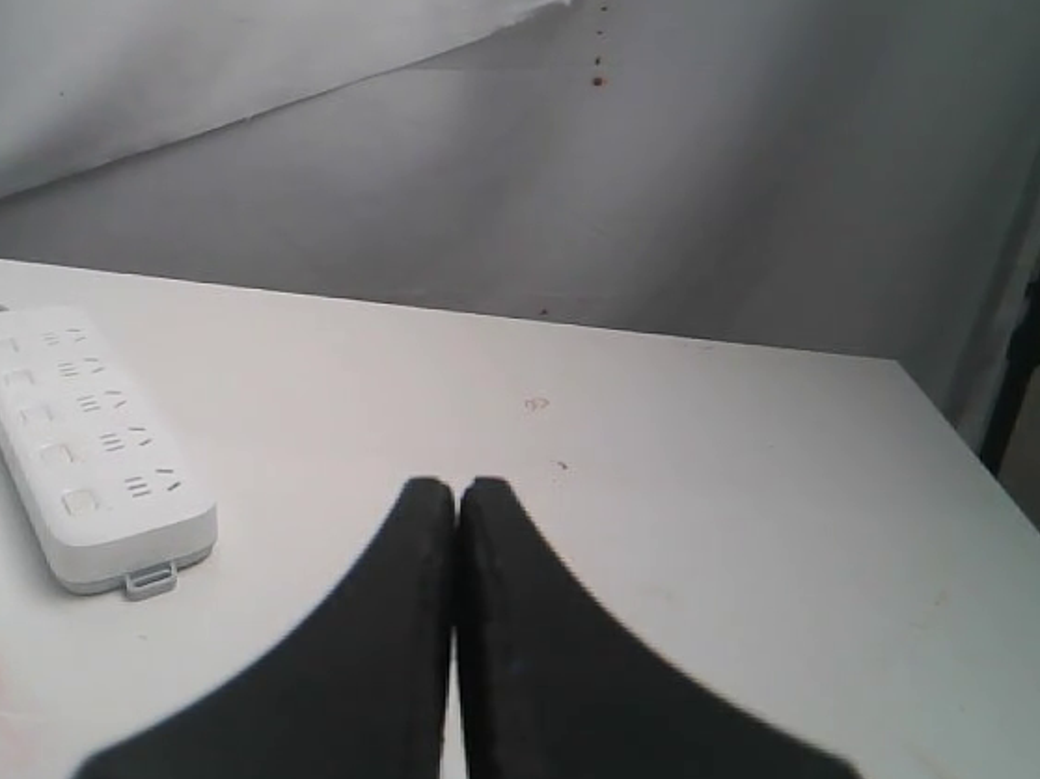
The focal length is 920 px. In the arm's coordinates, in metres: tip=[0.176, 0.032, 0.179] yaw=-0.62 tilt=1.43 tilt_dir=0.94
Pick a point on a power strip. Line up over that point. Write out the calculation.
Power strip: pixel (82, 438)
Spot straight below the gripper: below the picture
Gap right in the picture ≈ -0.161 m
Gap up in the picture ≈ 0.287 m
Picture right, in the arm's axes = (cos(yaw), sin(yaw)) = (cos(-0.62), sin(-0.62)) = (0.814, -0.581)
Picture up, in the arm's axes = (-sin(yaw), cos(yaw)) = (0.581, 0.814)
Move = gap right * picture right + gap up * picture up = -0.161 * (0.814, -0.581) + 0.287 * (0.581, 0.814) = (0.036, 0.327) m
Target = tip + move = (0.176, 0.032) + (0.036, 0.327) = (0.212, 0.359) m
Length of the move = sqrt(0.036^2 + 0.327^2) = 0.329 m
Lined up before moving (within 0.02 m)? 0.329 >= 0.02, so no
